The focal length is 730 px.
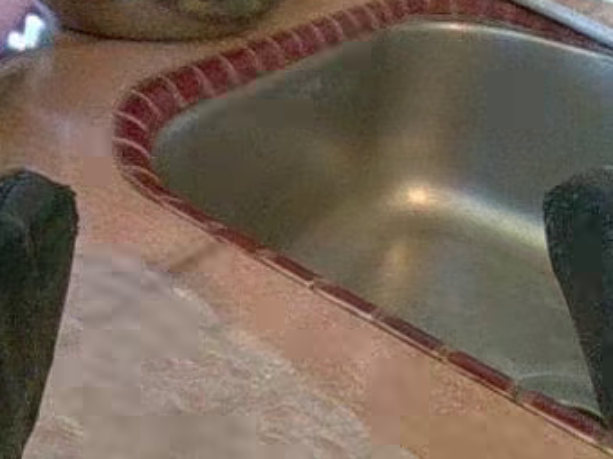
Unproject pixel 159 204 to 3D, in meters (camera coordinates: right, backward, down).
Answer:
(-0.045, -0.221, -0.008)

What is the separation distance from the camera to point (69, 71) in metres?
0.292

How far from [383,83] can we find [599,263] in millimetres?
366

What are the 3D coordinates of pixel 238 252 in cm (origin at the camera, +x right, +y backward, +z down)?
(-1.9, -20.6, 0.6)

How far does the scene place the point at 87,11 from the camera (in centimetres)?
31.5

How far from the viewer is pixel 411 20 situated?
1.461 feet

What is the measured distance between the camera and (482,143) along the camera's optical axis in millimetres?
478

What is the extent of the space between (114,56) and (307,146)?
129mm

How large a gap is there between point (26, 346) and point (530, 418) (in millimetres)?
124

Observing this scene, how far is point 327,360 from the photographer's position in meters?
0.174

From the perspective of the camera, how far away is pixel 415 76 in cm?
45.5

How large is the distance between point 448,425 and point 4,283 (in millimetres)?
116

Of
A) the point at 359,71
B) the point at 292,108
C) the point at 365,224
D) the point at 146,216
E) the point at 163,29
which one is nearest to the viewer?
the point at 146,216

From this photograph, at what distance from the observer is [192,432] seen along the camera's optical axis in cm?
15.2

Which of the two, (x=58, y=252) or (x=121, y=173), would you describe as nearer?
(x=58, y=252)

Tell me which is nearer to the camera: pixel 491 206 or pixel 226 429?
pixel 226 429

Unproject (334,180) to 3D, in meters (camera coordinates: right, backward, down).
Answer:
(0.016, -0.445, -0.030)

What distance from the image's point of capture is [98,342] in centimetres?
16.9

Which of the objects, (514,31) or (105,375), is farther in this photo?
(514,31)

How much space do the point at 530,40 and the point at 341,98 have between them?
0.417 feet

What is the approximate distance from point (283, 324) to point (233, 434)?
0.036 metres

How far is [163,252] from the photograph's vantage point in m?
0.200

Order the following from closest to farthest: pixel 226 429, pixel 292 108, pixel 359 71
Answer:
pixel 226 429
pixel 292 108
pixel 359 71
